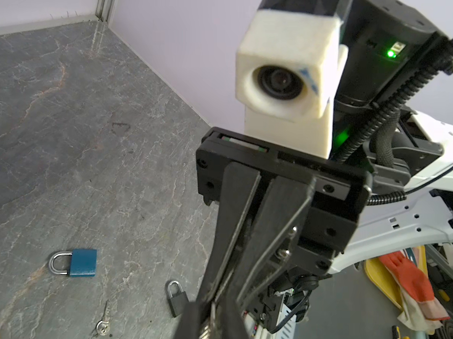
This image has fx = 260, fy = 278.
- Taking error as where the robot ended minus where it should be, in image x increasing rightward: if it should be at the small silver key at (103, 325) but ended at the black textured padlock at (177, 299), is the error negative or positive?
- Positive.
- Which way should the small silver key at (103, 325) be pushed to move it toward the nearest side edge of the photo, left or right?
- Left.
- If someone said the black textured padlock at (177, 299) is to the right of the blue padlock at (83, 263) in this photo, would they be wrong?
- No.
